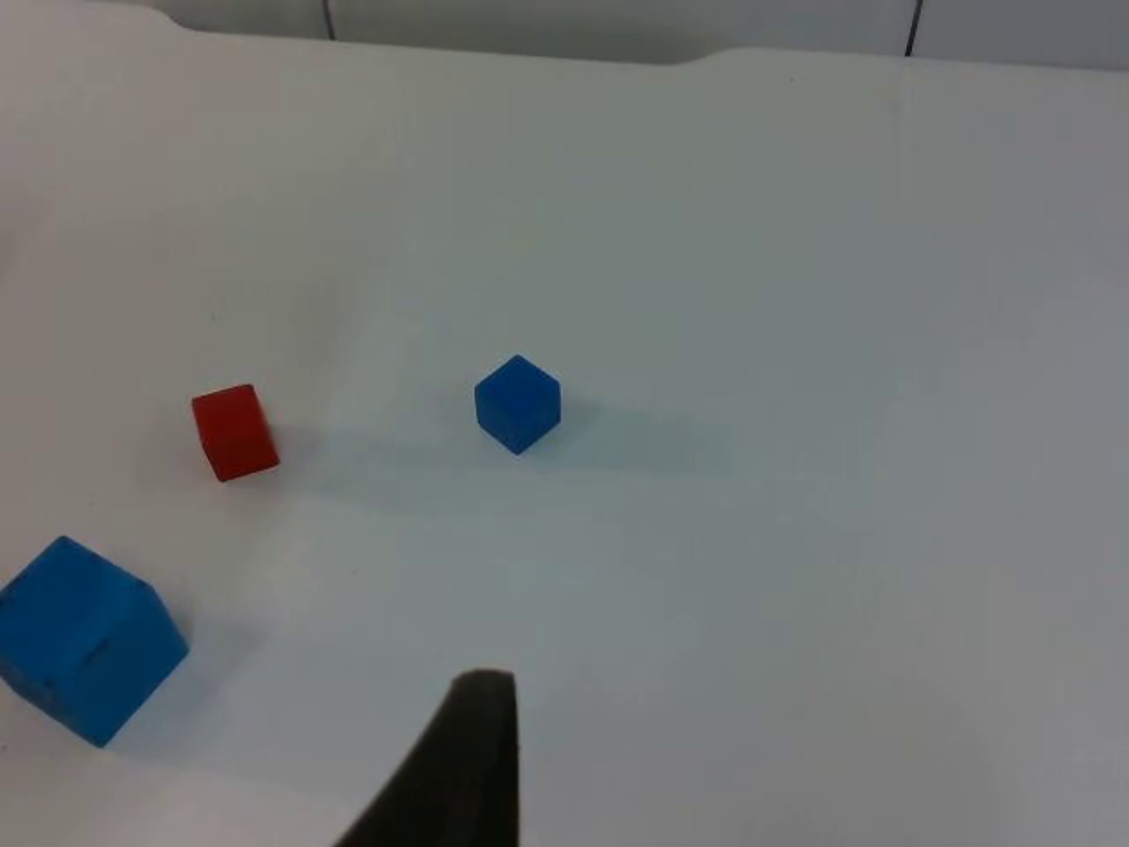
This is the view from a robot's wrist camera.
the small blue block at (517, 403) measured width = 4.1 cm
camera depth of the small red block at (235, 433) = 48.1 cm
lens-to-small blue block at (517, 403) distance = 48.7 cm
